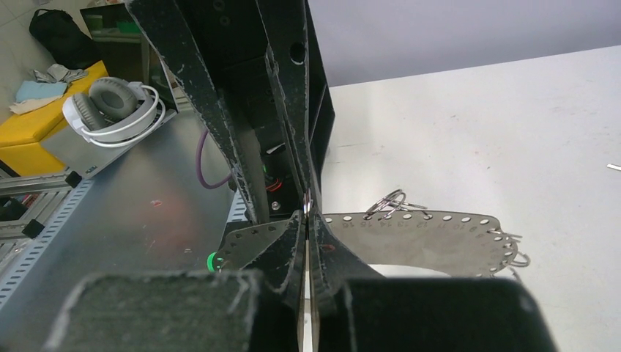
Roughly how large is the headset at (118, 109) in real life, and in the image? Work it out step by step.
True size ~ 18.7 cm
Edges: (80, 134), (153, 88)
Size in the image = sqrt((153 - 80)**2 + (134 - 88)**2) = 86 px
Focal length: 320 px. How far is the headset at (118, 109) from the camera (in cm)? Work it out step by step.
Depth = focal length * true size / size in the image = 320 * 18.7 / 86 = 69.6 cm
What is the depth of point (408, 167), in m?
0.498
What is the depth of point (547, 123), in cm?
50.1
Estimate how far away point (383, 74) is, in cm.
74.5
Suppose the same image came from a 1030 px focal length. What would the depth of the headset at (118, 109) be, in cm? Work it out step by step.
Depth = focal length * true size / size in the image = 1030 * 18.7 / 86 = 224.0 cm
